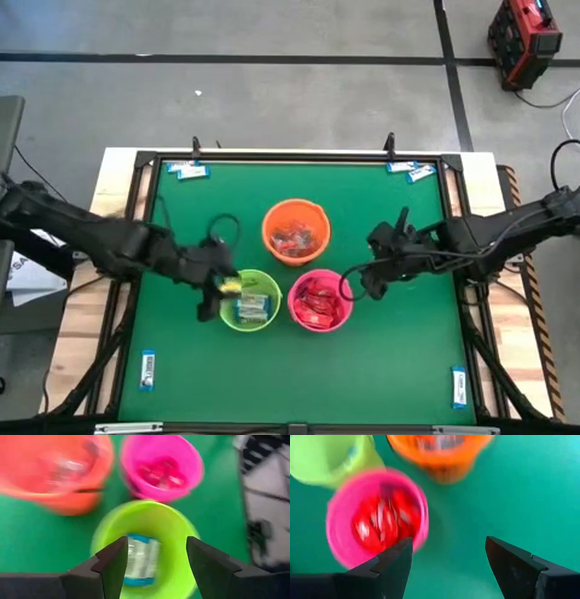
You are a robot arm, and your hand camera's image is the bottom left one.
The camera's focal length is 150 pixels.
Q1. tool tip to the green bucket @ (174, 544), distance please
Reply in plain English.
A1. Around 15.8 cm to the green bucket @ (174, 544).

